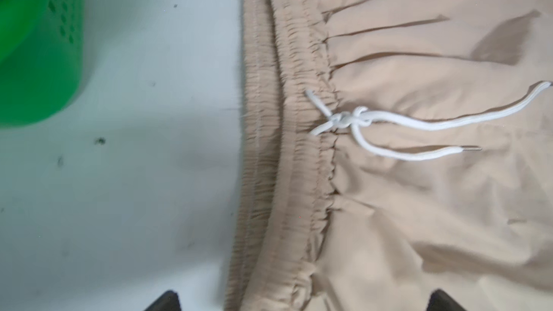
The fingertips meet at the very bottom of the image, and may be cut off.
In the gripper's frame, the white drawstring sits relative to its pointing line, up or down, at 0.024 m up.
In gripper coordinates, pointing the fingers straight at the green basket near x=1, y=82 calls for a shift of 0.136 m left and 0.063 m up.
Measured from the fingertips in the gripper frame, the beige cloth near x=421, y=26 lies 0.120 m right, 0.081 m up and 0.214 m forward.
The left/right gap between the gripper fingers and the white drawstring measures 0.033 m right.
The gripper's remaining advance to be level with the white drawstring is 0.122 m.
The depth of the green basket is 0.117 m.
